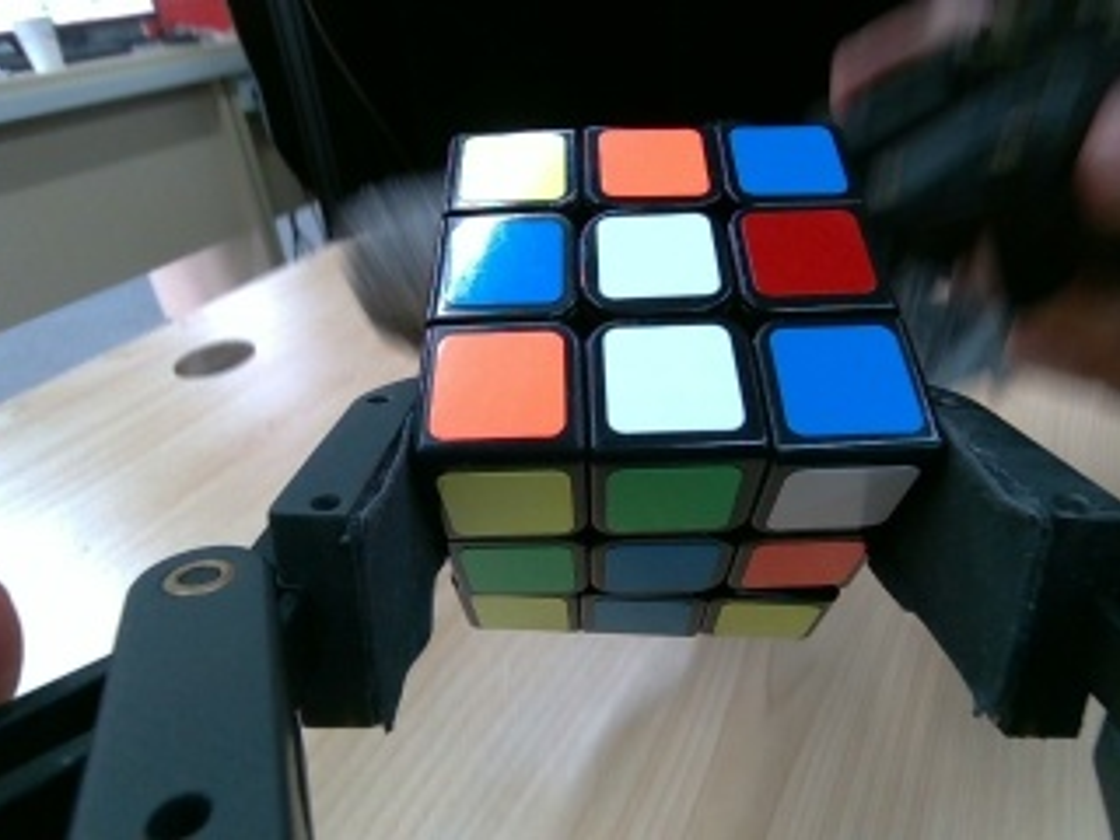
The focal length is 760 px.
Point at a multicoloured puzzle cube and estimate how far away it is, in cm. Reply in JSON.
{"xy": [677, 435], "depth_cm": 8.5}
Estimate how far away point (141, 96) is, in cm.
157.3
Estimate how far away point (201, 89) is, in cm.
167.7
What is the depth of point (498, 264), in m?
0.099
